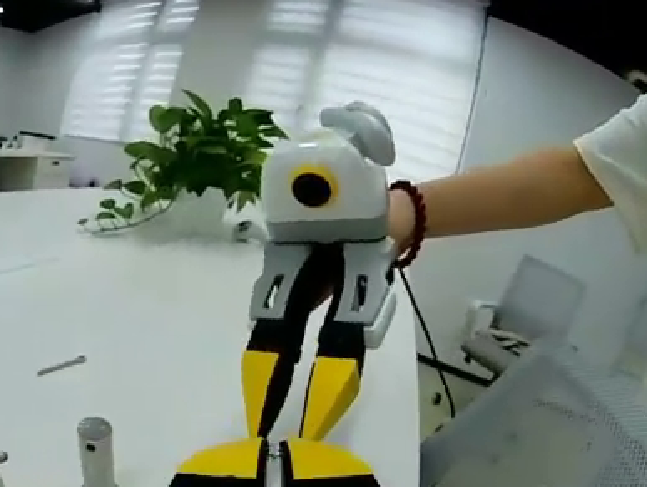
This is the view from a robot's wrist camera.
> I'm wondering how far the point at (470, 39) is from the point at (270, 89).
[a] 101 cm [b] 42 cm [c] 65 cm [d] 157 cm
[d] 157 cm
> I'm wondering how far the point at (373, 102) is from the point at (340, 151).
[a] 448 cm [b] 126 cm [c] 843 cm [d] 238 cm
[d] 238 cm
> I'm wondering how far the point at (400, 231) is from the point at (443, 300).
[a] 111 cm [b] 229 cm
[b] 229 cm
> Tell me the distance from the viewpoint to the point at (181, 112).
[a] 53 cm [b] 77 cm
[b] 77 cm
